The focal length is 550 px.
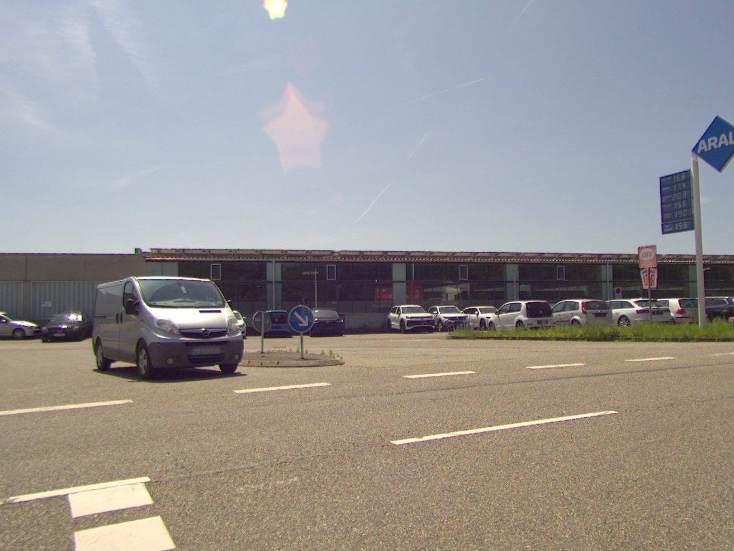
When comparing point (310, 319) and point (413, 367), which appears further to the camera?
point (310, 319)

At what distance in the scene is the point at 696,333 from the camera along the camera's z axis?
19454 millimetres

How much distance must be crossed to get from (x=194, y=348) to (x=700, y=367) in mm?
9713

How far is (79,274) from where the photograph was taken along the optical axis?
106ft

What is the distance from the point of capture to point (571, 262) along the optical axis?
1765 inches

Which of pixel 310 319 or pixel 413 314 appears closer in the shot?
pixel 310 319

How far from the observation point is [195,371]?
1062cm

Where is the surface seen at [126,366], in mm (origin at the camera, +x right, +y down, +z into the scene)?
(-5557, 2021, 12569)

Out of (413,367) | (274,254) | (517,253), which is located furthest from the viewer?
(517,253)

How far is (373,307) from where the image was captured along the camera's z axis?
3654 centimetres

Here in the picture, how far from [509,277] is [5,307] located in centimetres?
3184

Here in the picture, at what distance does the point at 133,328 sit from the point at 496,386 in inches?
263

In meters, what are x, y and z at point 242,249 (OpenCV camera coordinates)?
(-8.18, -1.62, 36.11)

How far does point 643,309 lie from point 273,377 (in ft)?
63.9

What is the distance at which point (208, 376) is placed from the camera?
9.80 meters

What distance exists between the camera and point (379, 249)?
3802cm

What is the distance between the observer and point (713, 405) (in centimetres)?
713

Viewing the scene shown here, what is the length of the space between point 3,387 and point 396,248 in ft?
100.0

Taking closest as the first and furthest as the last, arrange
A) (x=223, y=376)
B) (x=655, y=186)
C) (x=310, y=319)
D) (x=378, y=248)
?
(x=223, y=376), (x=310, y=319), (x=655, y=186), (x=378, y=248)

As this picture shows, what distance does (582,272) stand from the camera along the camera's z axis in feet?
142

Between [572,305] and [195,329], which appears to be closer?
[195,329]

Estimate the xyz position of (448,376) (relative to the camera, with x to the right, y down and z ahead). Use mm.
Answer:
(1396, 1665, 9473)

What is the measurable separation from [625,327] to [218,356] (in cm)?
1691
